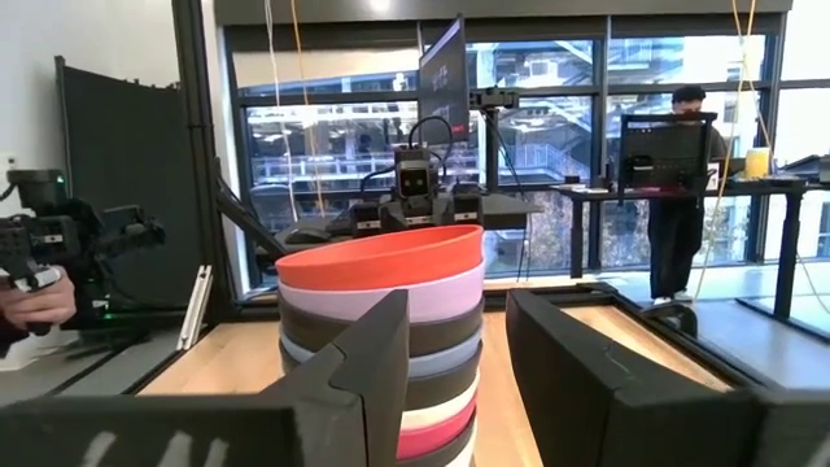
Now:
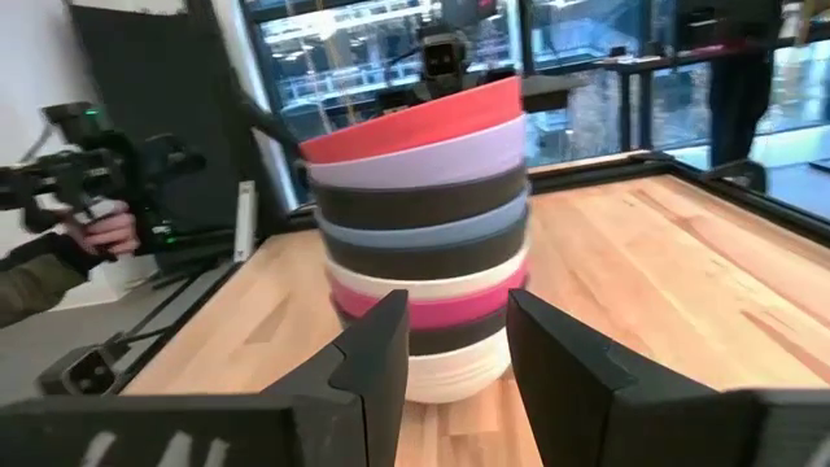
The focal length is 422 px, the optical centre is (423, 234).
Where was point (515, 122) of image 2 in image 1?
[479, 269]
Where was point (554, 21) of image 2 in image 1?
[518, 142]
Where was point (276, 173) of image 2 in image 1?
[235, 257]
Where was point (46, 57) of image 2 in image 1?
[20, 107]
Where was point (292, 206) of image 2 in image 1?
[245, 292]
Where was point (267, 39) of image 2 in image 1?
[250, 119]
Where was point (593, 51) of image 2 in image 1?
[551, 172]
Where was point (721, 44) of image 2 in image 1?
[659, 187]
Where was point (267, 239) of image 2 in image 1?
[215, 327]
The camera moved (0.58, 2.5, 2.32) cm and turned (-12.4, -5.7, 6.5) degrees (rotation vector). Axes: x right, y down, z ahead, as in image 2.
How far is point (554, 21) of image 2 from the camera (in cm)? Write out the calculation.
Same point in image 1: (518, 142)
Lens distortion: small
Without the rotation = (518, 142) rotated by (12.4, 5.7, -6.5) degrees = (555, 22)
Parallax in x = 555 - 554 = 1 px, too small to triangulate
Depth ≈ 317.2 cm
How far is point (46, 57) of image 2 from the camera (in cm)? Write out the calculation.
Same point in image 1: (20, 107)
Lens distortion: small
Without the rotation = (20, 107) rotated by (12.4, 5.7, -6.5) degrees = (51, 62)
Parallax in x = 51 - 46 = 5 px, too small to triangulate
Depth ≈ 237.7 cm
